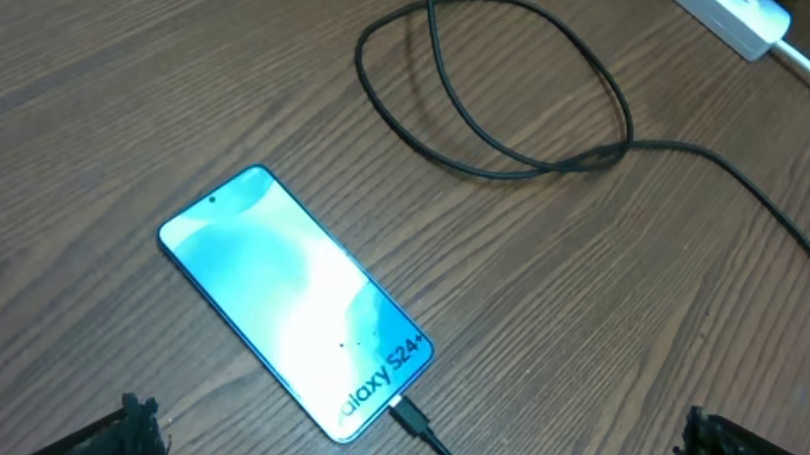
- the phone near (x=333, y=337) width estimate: 7.4 cm
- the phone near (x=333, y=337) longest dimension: 15.7 cm
